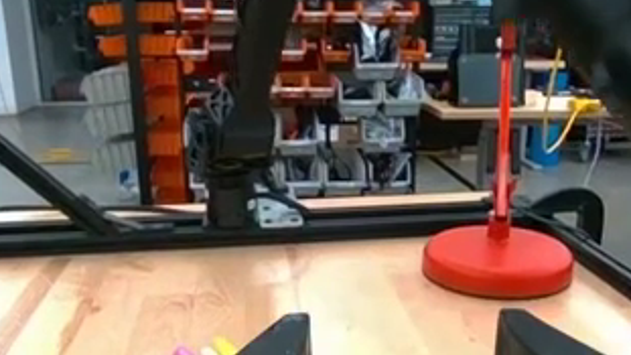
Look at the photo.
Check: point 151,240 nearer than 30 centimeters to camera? No.
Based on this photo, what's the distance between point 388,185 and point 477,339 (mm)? 1884 millimeters.
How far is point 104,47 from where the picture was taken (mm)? 2610 millimeters.
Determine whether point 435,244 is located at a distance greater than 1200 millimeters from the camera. No.
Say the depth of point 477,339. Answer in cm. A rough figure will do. 52 centimeters.
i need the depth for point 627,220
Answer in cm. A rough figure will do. 326 centimeters.
